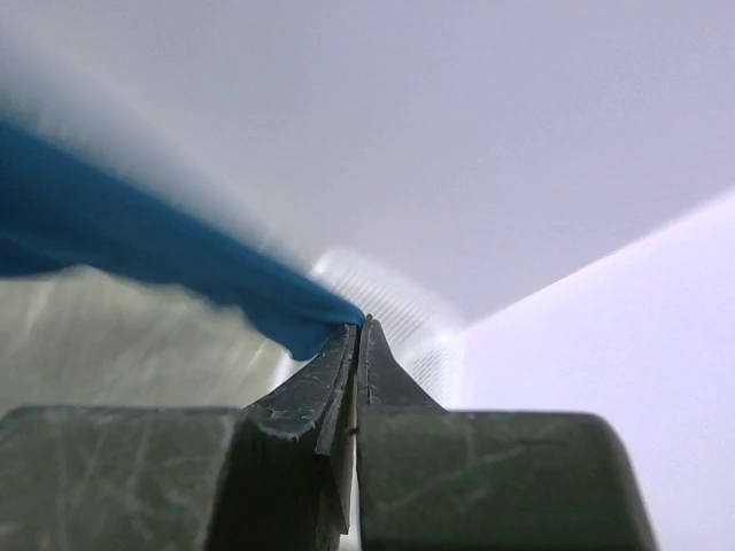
<question>How far is the surface at (244, 99) from where the picture was taken?</question>
<answer>56.4 centimeters</answer>
<question>What's the camera's distance to the surface at (311, 369)?</question>
<answer>9.9 centimeters</answer>
<question>Depth to the surface at (153, 388), please.</question>
<answer>55.0 centimeters</answer>
<question>the depth at the surface at (246, 117)?</question>
<answer>58.5 centimeters</answer>
<question>So how far away from us is the surface at (439, 333) in this picture?</question>
<answer>74.5 centimeters</answer>
<question>What's the distance from my viewpoint to the surface at (673, 153)?</question>
<answer>46.3 centimeters</answer>
<question>What's the range from the camera to the surface at (695, 116)?</question>
<answer>43.2 centimeters</answer>
<question>Tell me the distance between the surface at (673, 153) and the surface at (311, 369).</question>
<answer>50.8 centimeters</answer>
